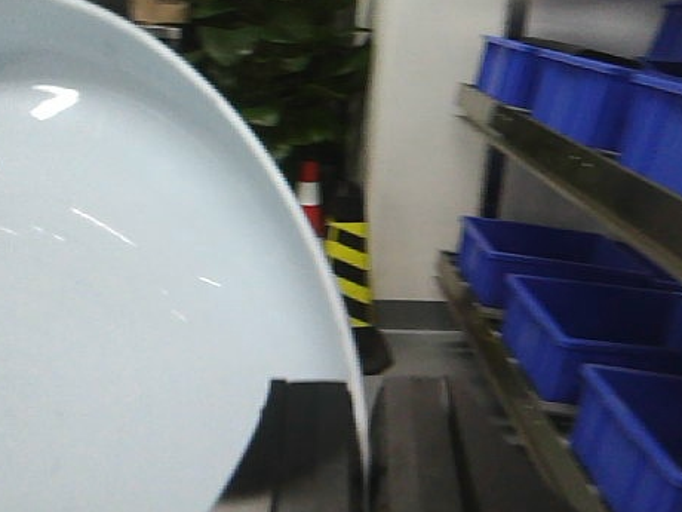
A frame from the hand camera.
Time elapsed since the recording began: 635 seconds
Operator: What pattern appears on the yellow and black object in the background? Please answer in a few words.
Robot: Diagonal stripes
Operator: From where this photo was taken, how far away is the point at (x=518, y=260)?
Robot: 2032 mm
Operator: Depth reading at the point at (x=224, y=336)?
Robot: 155 mm
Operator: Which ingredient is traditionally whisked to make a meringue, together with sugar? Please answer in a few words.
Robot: Egg whites
Operator: distance from camera to the point at (x=653, y=448)?
Robot: 1192 mm
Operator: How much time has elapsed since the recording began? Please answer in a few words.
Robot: 635 seconds
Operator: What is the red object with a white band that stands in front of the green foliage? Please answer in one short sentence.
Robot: It is a traffic cone.
Operator: Under 400 mm from the camera, the large round pale-blue glazed plate at (x=77, y=310)?
Robot: Yes
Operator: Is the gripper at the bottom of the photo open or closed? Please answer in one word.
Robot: Closed
